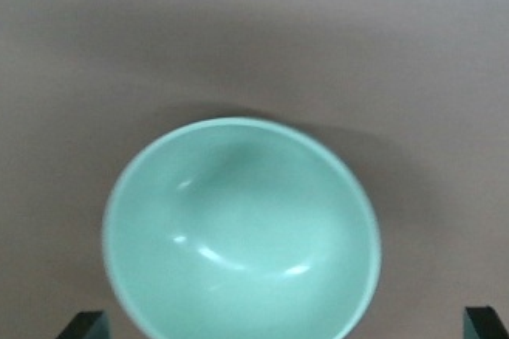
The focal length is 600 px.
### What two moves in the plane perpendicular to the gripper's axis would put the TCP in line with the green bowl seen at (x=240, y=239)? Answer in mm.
left: 38 millimeters, down: 41 millimeters

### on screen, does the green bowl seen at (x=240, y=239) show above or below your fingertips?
above

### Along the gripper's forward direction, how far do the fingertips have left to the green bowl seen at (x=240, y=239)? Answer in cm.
17.4 centimeters

